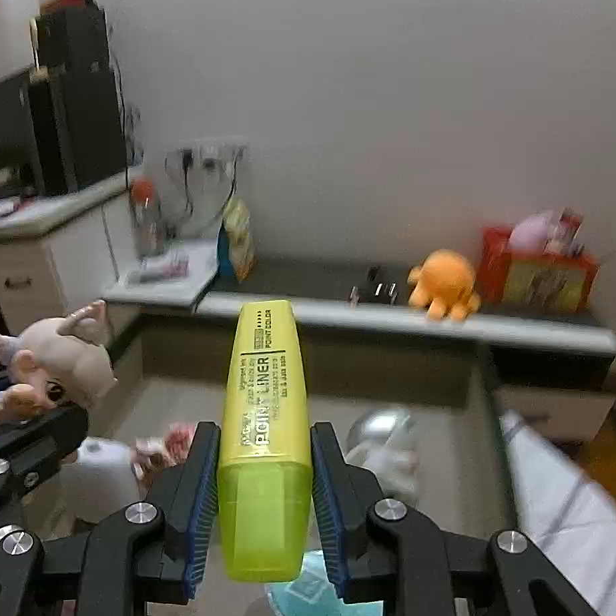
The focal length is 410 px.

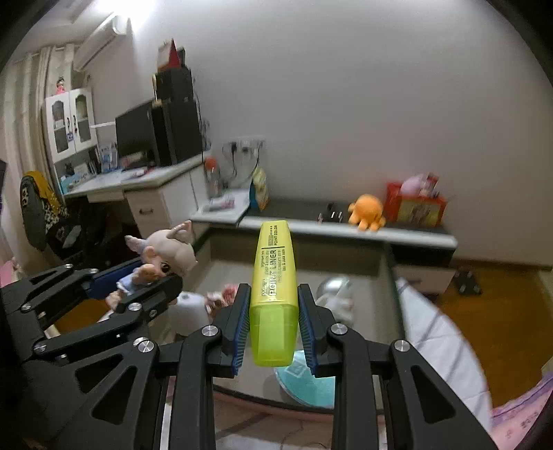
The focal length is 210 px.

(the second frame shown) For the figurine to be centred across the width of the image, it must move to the left.
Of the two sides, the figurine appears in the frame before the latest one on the right.
